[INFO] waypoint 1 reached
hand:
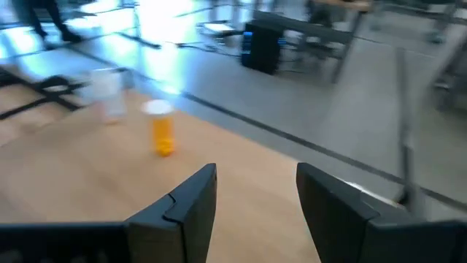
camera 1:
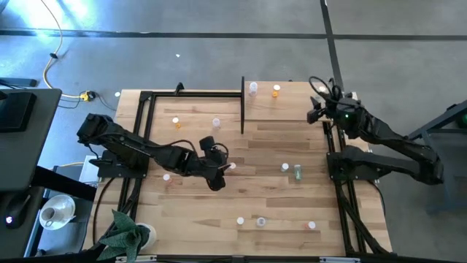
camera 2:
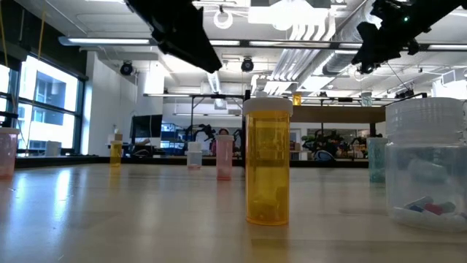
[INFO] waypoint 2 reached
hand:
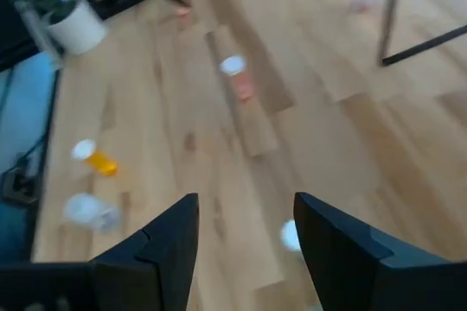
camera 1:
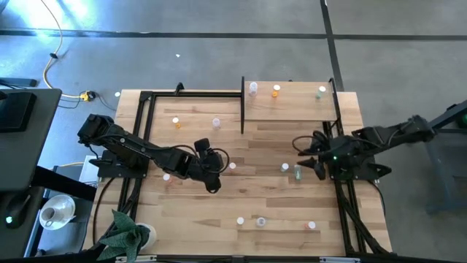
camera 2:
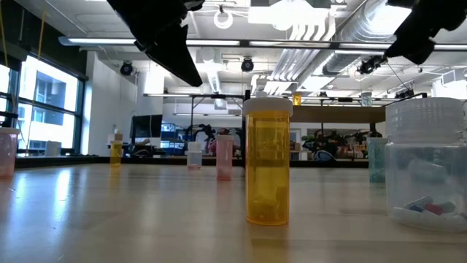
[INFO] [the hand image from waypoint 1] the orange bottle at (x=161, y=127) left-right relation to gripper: left
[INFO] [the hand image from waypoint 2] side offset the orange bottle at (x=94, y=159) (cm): left by 18.2
